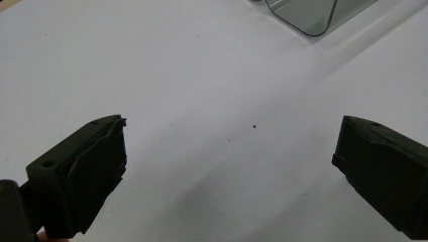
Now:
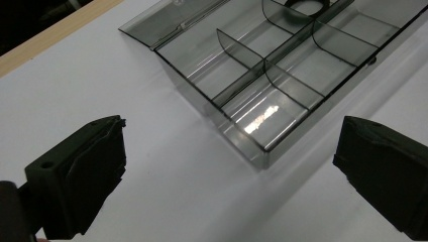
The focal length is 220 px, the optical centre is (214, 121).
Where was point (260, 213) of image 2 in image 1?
[316, 75]
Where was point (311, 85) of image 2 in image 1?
out of view
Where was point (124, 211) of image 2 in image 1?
[175, 78]
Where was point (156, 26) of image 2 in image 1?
out of view
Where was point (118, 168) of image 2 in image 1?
on the gripper
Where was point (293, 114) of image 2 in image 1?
out of view
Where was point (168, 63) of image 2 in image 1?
out of view
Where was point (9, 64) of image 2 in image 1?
out of view
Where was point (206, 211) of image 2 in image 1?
[259, 75]
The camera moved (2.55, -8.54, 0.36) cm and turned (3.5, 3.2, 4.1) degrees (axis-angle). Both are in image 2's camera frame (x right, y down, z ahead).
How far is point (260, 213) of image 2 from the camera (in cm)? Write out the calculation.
In image 1: (316, 75)
Lens distortion: small
Corrected for the turn = (316, 75) rotated by (-3.5, -3.2, -4.1) degrees = (297, 83)
Parallax in y = 83 - 213 = -130 px
Pixels from centre = 83 - 121 = -38 px
Depth = (focal length × move down - pixels from centre × move ahead) / parallax = (220 × (-8.54) - (-38) × 0.36) / (-130) = (-1878.8 - (-13.68)) / (-130) = -1865.12 / (-130) = 14.3 cm
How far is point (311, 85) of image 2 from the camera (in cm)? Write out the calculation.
In image 1: out of view, so can't triangulate
Depth by eye ≈ 18.2 cm
